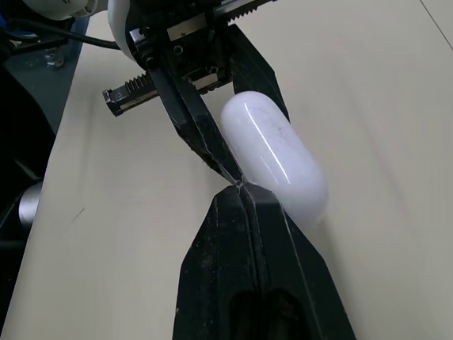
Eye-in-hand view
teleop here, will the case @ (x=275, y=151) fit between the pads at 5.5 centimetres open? yes
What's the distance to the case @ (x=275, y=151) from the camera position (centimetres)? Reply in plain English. The distance from the camera to the case @ (x=275, y=151) is 10.1 centimetres.
